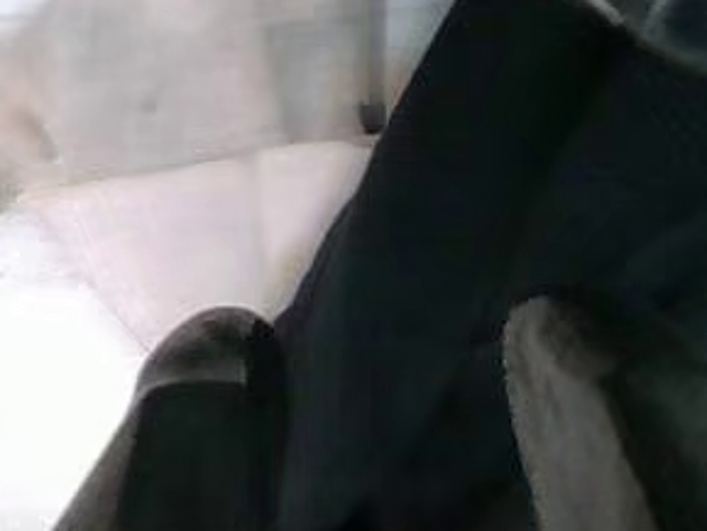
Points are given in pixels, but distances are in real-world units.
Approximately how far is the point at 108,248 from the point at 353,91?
0.30 m

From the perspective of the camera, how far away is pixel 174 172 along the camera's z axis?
3.083 ft

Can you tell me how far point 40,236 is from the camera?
2.915 feet

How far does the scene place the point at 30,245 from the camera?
2.898 ft

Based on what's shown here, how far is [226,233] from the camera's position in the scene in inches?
36.16

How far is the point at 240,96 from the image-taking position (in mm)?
989

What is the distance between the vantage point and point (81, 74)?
0.97 meters

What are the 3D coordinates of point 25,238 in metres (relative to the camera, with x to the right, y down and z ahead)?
(-0.302, -0.025, 0.886)

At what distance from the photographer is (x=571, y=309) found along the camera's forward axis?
9.2 cm

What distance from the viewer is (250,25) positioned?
3.385ft

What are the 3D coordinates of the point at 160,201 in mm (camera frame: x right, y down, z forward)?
(-183, -60, 924)

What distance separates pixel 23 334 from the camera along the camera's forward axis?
84.3 centimetres

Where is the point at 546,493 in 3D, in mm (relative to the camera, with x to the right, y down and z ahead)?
(17, 20, 90)
